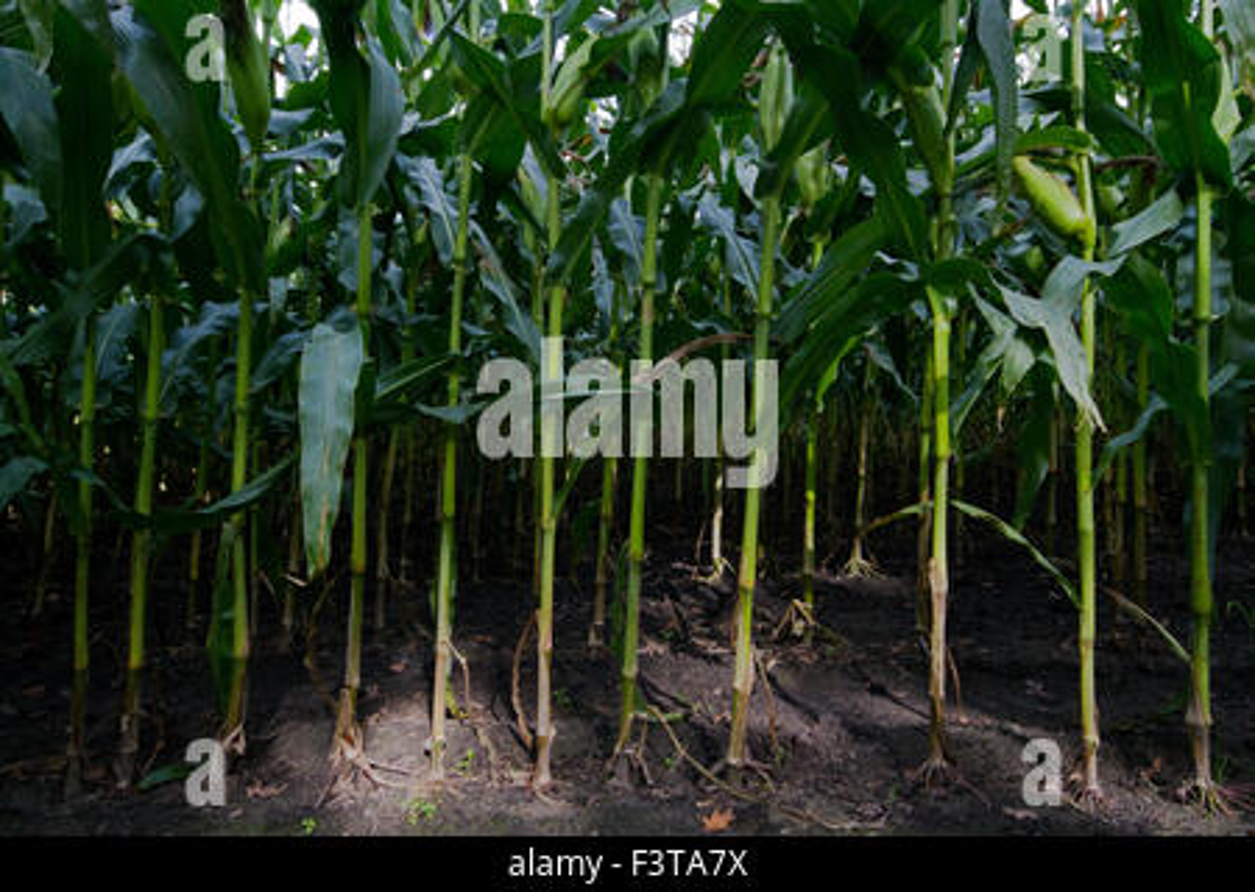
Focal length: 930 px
Query: Give me the depth of the corn ear at (773, 98). I need it in metres. Round it. Return JSON.
Result: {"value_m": 1.5}
Query: how far away is the green stalk at (450, 480) from the camera in this shot
I need it in metres. Round it. Return JSON.
Result: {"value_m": 1.5}
